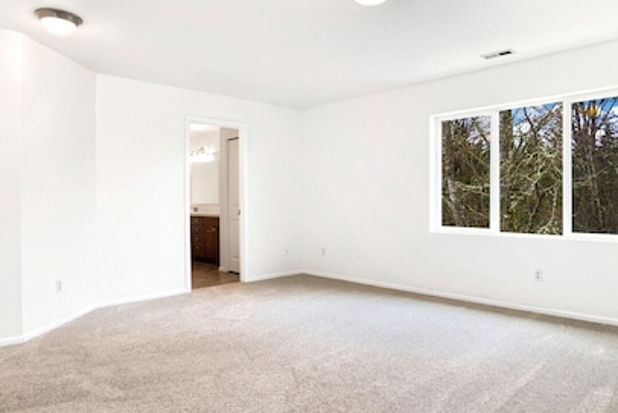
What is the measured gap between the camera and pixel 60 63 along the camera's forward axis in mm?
4282

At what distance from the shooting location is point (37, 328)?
3952 millimetres

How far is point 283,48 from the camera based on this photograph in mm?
4087

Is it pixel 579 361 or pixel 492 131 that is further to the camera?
pixel 492 131

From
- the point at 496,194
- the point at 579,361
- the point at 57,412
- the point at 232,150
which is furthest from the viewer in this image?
the point at 232,150

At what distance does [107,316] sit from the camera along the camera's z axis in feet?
14.8

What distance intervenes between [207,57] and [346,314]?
2799 millimetres

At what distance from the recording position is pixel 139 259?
5233 millimetres

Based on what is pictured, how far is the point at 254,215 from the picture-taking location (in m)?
6.34

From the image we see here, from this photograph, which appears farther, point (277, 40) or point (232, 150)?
point (232, 150)

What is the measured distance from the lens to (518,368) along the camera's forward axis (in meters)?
2.96

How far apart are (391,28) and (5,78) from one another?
3059 millimetres

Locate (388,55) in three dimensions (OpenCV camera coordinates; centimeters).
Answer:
(76, -143, 426)

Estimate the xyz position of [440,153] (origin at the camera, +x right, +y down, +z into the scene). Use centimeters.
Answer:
(157, -63, 532)

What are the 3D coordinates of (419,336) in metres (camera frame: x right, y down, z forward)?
(0.92, 1.07, 3.71)

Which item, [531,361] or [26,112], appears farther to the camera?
[26,112]

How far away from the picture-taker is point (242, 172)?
6.25 meters

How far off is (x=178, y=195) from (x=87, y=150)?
1.15 m

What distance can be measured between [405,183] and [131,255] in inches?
129

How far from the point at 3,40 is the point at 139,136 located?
1.69 m

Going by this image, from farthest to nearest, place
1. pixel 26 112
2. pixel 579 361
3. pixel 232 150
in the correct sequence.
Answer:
pixel 232 150
pixel 26 112
pixel 579 361

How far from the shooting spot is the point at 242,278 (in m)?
6.26

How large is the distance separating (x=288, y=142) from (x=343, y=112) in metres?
0.97
